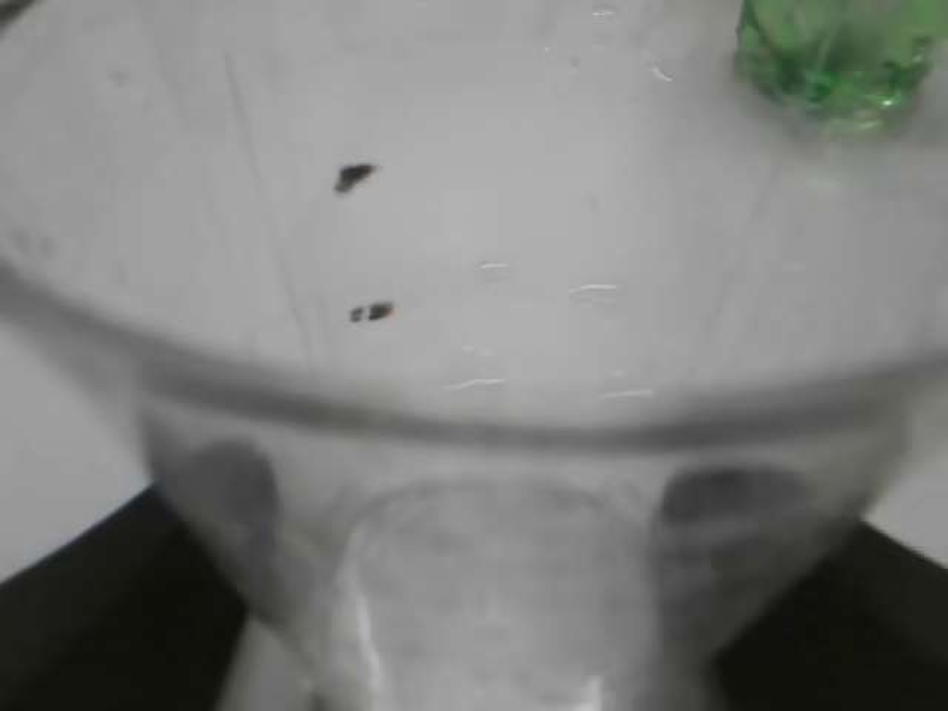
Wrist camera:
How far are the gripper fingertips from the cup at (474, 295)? Looks like 6.0 centimeters.
